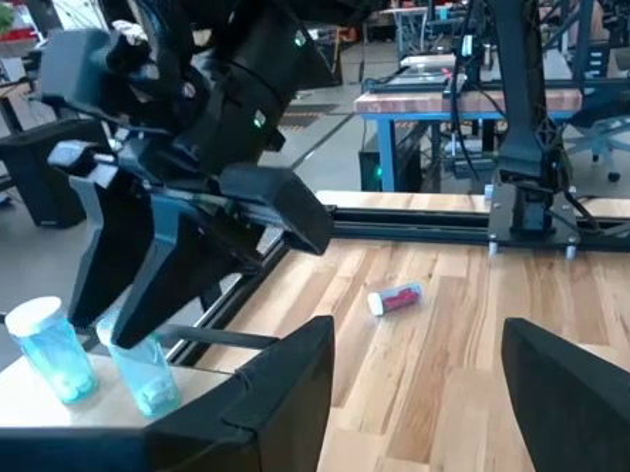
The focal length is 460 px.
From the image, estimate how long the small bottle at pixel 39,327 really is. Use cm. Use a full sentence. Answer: The span of the small bottle at pixel 39,327 along its longest direction is 6.7 centimetres.
